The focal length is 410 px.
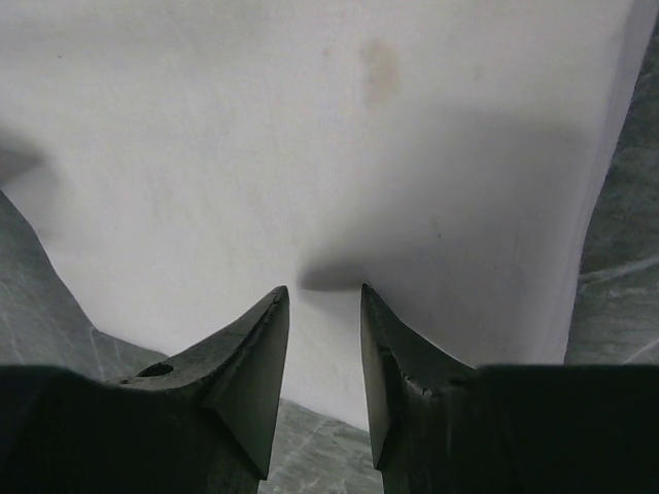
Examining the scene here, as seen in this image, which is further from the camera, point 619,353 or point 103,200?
point 103,200

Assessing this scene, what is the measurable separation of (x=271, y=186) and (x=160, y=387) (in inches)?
3.53

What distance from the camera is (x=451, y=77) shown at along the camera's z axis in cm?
9.9

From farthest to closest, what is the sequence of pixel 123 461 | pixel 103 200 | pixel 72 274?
pixel 72 274
pixel 103 200
pixel 123 461

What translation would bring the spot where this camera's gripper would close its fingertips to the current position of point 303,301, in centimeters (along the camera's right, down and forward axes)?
(-0.8, 0.4, 1.2)

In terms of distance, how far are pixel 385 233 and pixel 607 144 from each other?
0.064 m

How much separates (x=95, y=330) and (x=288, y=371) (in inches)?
9.82

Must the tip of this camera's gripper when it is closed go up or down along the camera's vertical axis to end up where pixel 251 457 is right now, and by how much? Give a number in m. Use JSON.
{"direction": "down", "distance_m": 0.030}

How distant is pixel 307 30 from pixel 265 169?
47mm

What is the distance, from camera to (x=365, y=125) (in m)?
0.114

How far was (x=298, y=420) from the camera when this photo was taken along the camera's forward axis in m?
0.288

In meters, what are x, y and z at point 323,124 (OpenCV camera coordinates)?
(-0.004, -0.036, 0.119)

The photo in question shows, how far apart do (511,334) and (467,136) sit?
0.070 meters

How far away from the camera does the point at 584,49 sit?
0.086 meters

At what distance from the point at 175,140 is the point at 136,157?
2.4cm

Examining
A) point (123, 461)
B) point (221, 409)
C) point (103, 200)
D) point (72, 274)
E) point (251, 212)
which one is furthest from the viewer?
point (72, 274)

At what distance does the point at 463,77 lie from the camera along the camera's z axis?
3.85 inches

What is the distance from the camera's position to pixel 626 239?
0.128 metres

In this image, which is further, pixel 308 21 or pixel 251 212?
pixel 251 212

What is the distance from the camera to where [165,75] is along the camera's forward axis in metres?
0.129

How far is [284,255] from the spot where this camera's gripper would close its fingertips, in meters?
0.021

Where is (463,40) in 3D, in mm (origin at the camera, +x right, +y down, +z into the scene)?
(29, -47, 93)

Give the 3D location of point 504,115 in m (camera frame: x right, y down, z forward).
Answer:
(0.041, -0.032, 0.099)

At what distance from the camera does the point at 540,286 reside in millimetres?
123

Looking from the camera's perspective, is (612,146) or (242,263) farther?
(242,263)

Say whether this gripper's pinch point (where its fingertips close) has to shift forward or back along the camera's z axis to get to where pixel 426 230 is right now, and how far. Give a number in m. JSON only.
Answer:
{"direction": "back", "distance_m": 0.024}

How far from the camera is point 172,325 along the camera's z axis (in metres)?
0.208
